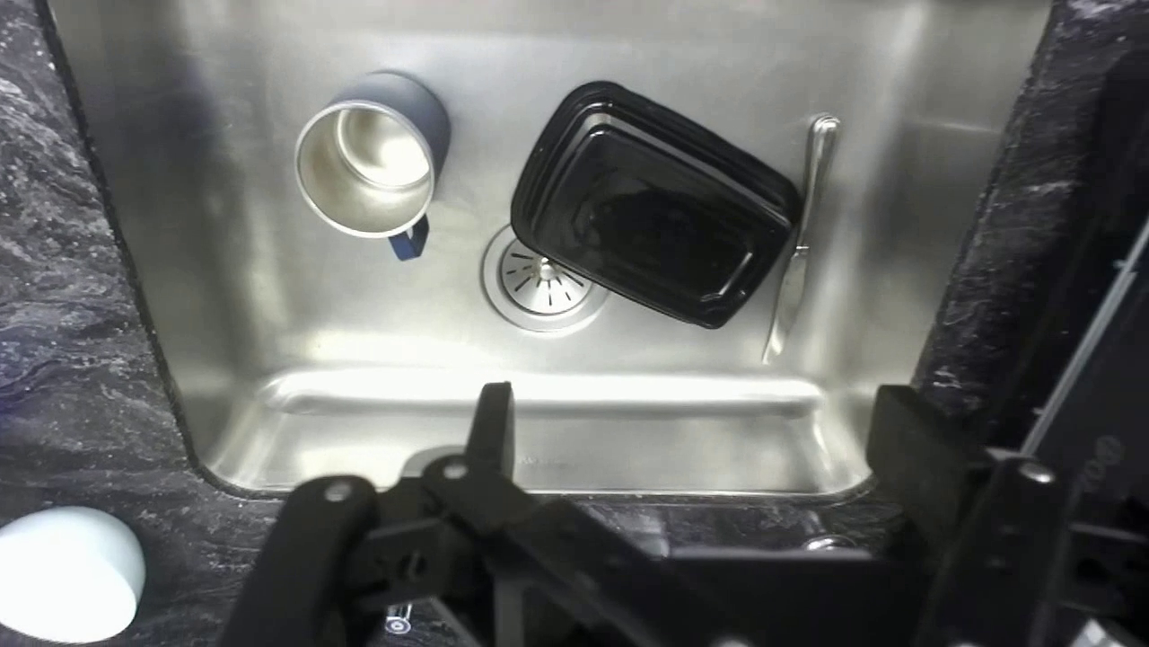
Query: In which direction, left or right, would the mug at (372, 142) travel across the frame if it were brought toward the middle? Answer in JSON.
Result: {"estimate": "right"}
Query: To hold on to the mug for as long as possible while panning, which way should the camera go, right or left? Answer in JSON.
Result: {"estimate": "left"}
